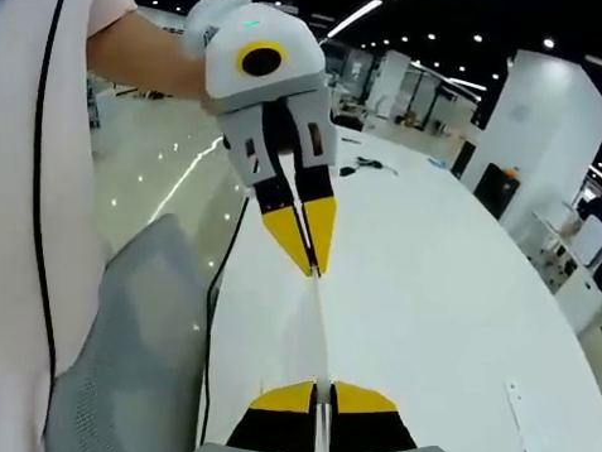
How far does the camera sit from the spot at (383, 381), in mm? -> about 352mm
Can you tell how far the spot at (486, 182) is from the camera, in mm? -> about 2284mm
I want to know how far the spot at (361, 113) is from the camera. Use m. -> about 5.640m
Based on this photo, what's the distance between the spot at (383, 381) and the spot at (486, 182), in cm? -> about 274.1cm
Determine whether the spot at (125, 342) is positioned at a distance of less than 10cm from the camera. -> no
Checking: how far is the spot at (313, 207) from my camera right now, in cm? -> about 17.9cm
